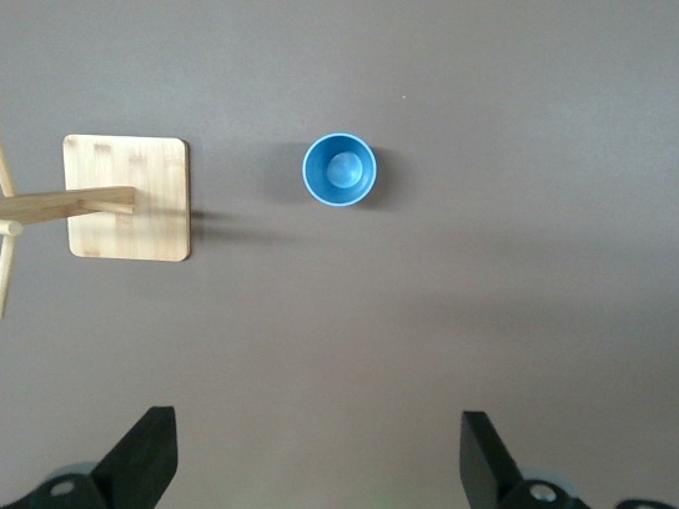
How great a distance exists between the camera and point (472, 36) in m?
0.588

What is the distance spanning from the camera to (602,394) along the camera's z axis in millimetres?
664

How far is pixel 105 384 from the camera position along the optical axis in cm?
70.1

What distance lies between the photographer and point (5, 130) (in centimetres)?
64.0

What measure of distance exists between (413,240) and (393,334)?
0.440 feet

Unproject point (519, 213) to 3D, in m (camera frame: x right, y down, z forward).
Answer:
(0.235, -0.053, 0.624)

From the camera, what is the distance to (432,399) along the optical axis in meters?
0.679

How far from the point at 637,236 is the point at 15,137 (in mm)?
827

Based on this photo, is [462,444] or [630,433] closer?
[462,444]

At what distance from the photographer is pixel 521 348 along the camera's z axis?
25.88 inches

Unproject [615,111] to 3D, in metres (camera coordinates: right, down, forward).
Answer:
(0.346, -0.179, 0.594)

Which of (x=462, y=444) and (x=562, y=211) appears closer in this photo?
(x=462, y=444)

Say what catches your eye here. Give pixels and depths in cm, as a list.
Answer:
- cup (338, 171): 62.3 cm

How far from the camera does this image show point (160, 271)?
664mm

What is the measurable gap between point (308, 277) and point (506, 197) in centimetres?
27.9

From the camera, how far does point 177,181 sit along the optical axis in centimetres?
63.0

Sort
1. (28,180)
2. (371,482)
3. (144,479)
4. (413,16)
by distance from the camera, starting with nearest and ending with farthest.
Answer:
1. (144,479)
2. (413,16)
3. (28,180)
4. (371,482)

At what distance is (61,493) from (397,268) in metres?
0.561
